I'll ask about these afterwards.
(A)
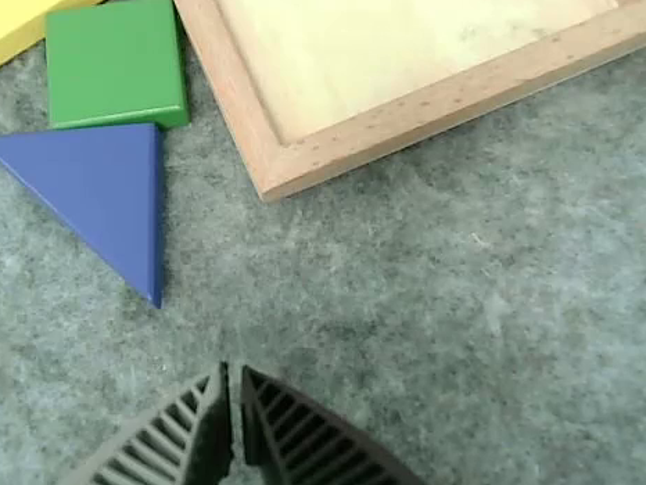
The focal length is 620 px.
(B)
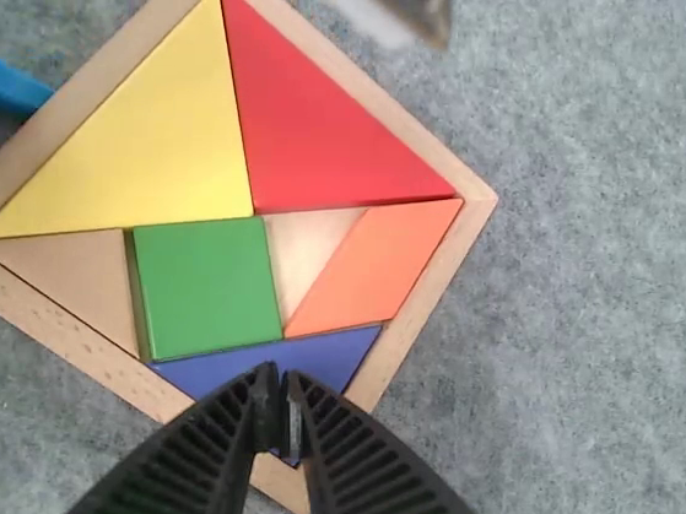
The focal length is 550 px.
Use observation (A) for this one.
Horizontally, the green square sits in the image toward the left.
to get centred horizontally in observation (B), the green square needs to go right.
